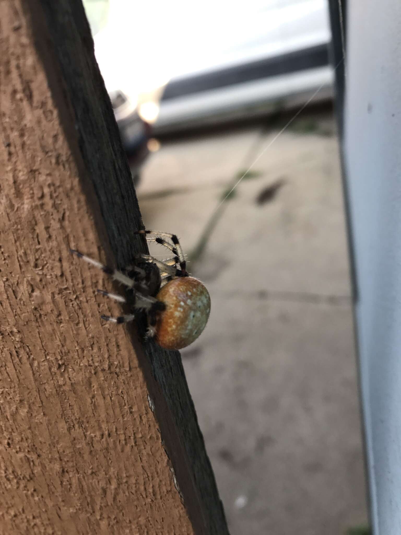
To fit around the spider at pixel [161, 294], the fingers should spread 1.7 centimeters.
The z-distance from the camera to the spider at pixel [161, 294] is 11.7 centimeters.
